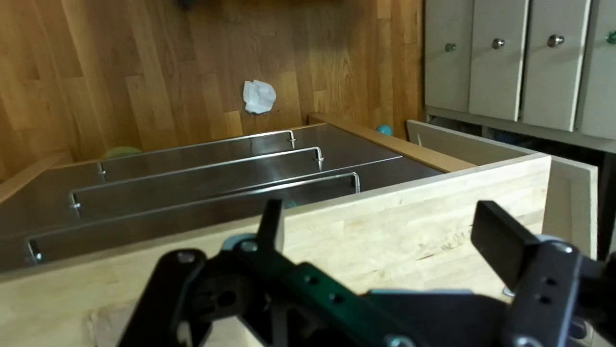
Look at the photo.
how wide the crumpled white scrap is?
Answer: 117 mm
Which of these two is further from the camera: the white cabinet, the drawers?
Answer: the white cabinet
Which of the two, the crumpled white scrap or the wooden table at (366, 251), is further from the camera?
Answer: the crumpled white scrap
